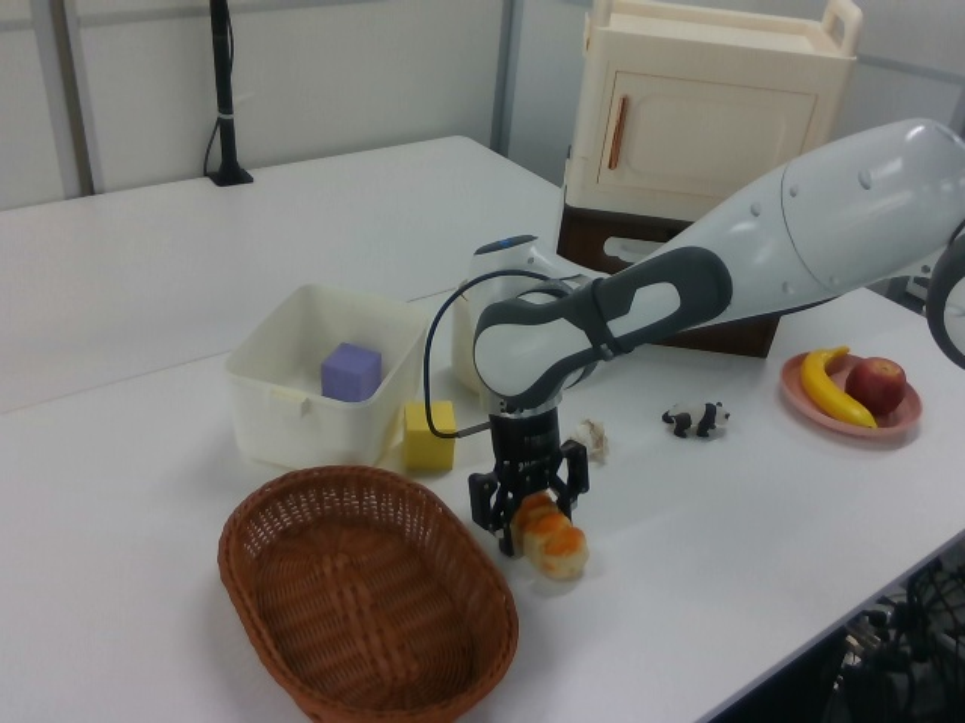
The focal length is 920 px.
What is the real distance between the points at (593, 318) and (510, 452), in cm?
26.8
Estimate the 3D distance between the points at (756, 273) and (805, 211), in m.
0.057
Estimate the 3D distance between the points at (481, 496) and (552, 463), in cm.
9.2
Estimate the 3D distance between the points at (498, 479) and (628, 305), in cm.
33.2
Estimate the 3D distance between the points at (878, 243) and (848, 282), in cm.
4.4
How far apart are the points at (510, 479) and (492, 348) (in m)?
0.234
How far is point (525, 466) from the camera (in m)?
0.997
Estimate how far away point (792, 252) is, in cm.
66.9
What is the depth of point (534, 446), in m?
0.965
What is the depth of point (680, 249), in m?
0.704
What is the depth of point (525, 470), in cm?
99.8
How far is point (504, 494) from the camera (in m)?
1.020
